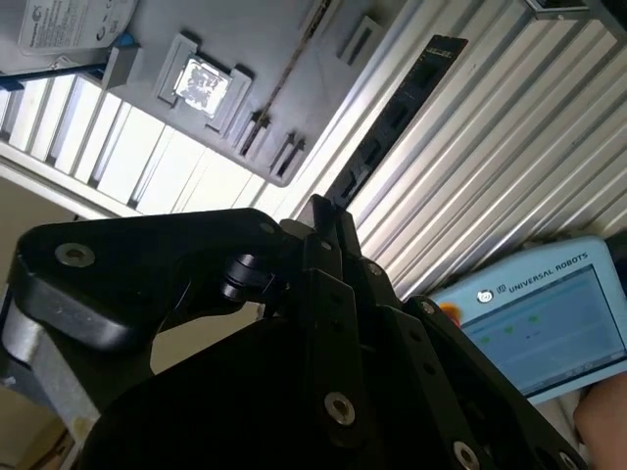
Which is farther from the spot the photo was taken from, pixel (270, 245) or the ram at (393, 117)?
The ram at (393, 117) lies farther out.

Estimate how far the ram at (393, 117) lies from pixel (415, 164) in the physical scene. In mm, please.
About 230 millimetres apart.

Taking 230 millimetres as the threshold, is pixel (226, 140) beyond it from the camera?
yes

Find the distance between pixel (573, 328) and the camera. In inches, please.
About 16.7 inches.

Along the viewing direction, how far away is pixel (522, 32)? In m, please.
Estimated at 0.310 metres.

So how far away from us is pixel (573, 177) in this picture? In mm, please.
372 millimetres, roughly.

